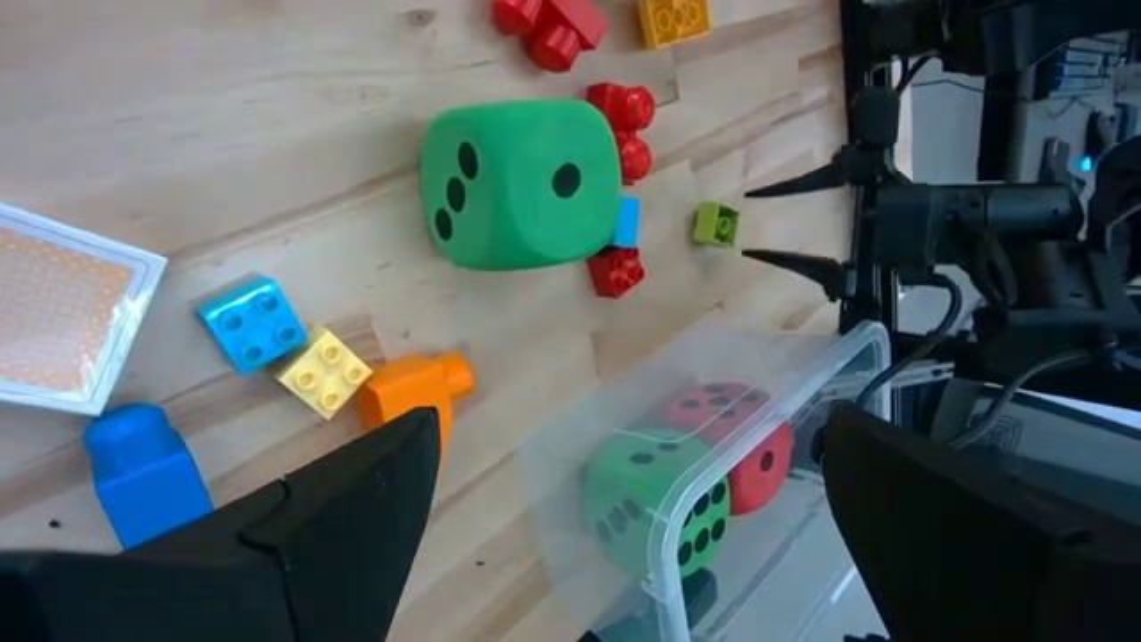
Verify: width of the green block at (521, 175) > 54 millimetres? yes
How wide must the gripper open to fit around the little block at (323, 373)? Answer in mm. 32 millimetres
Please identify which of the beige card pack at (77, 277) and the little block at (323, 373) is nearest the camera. the beige card pack
